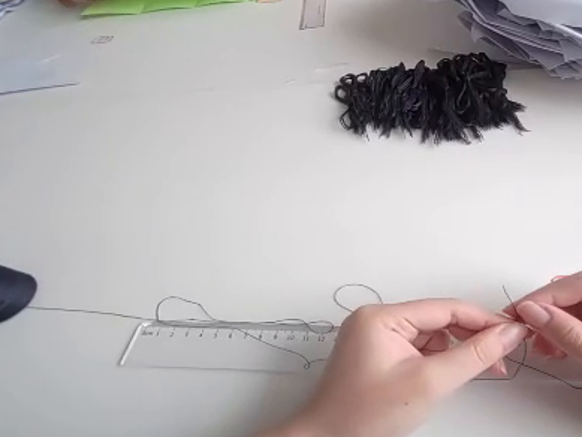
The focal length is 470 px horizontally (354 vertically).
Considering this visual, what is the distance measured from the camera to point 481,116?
366 millimetres

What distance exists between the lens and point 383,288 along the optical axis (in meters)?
0.321

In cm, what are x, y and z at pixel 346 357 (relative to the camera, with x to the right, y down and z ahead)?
(3.0, 8.8, 23.4)

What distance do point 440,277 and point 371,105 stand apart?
0.226 metres

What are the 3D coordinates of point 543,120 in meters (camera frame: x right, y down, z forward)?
(0.219, -0.114, 0.363)

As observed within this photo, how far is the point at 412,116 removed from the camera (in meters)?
0.403

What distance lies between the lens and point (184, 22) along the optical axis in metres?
0.719

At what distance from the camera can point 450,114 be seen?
37.9 centimetres

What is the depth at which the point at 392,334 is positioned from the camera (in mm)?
230

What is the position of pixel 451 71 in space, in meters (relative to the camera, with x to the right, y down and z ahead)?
(0.146, -0.177, 0.398)

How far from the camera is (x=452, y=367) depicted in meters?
0.208

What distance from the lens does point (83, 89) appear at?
2.116ft

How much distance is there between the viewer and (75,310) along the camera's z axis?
40.5cm
